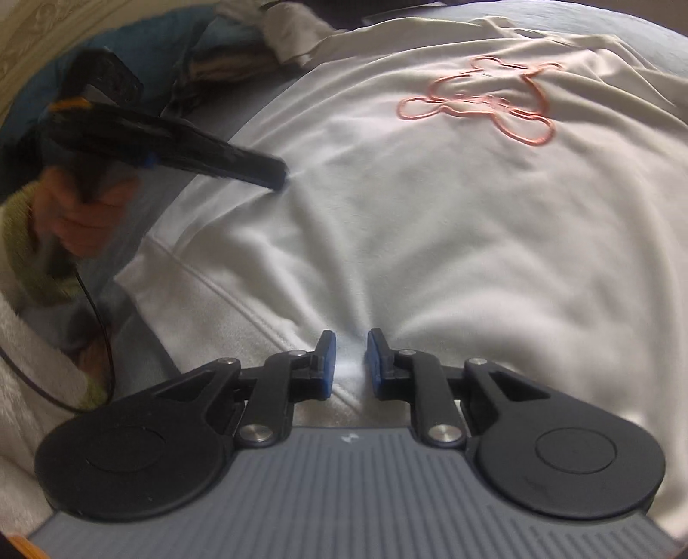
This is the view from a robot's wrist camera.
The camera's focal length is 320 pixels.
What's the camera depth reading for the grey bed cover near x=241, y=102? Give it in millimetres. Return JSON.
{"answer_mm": 429}
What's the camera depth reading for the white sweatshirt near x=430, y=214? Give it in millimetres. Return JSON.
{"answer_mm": 175}
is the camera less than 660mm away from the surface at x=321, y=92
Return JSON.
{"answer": true}
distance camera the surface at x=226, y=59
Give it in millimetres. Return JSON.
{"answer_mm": 447}
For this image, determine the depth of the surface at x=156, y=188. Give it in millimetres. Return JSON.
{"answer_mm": 355}
